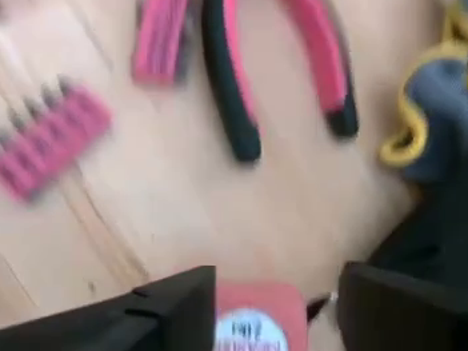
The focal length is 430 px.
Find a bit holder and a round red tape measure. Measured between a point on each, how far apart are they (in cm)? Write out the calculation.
Bit holder: at (46, 140), depth ~ 16.7 cm
Round red tape measure: at (252, 347), depth ~ 18.1 cm
Difference across the image ~ 11.7 cm
Depth difference = 18.1 - 16.7 = 1.4 cm
Straight-line distance = sqrt(difference across the image**2 + depth difference**2) = sqrt(11.7**2 + 1.4**2) = 11.8 cm
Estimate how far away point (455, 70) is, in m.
0.204
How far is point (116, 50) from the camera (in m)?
0.186
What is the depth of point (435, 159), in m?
0.215
